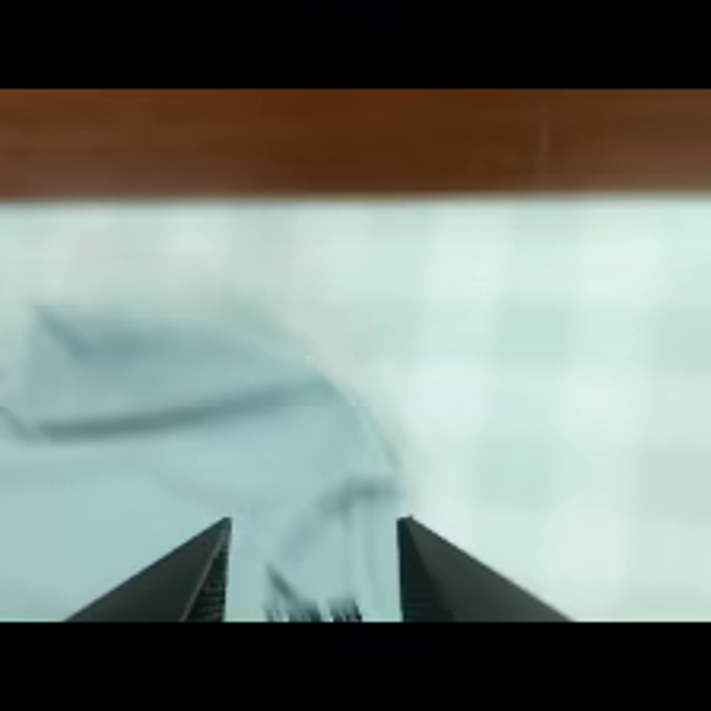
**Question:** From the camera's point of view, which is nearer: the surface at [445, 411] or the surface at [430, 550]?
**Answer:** The surface at [430, 550].

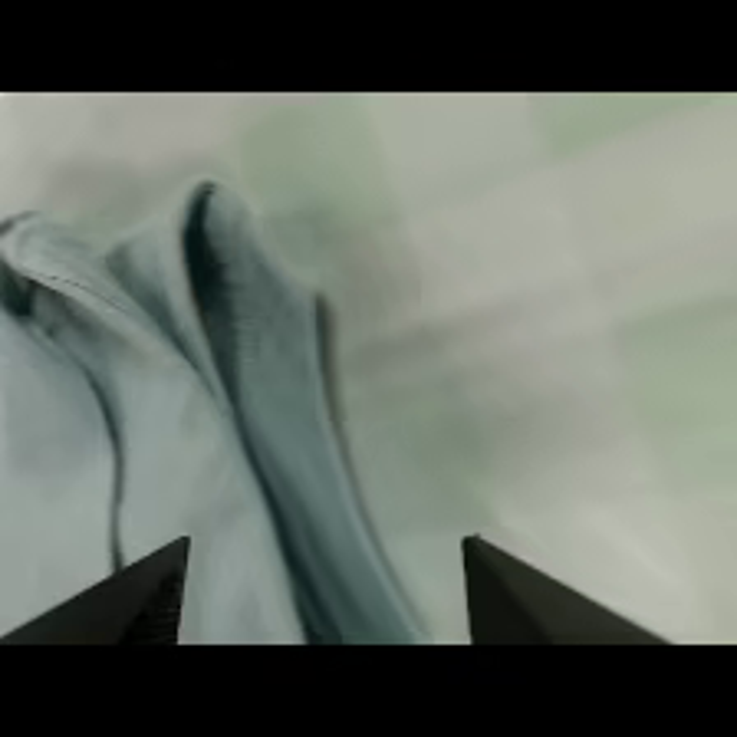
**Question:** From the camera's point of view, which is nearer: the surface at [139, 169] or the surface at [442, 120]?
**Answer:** The surface at [442, 120].

